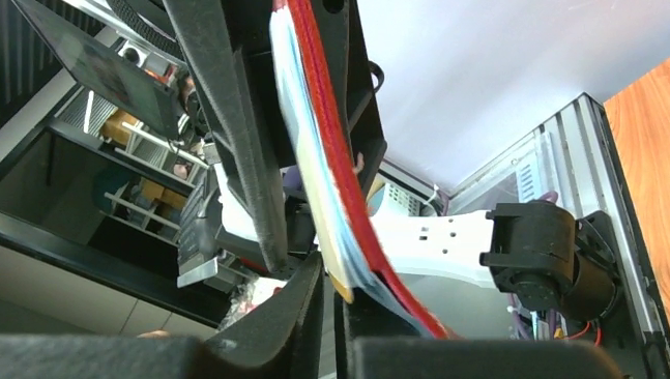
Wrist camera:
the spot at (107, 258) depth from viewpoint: 3.99 m
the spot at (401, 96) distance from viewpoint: 0.69 m
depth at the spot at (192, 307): 4.13 m
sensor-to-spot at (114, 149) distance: 4.30 m
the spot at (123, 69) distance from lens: 0.57 m
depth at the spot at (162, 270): 4.36 m
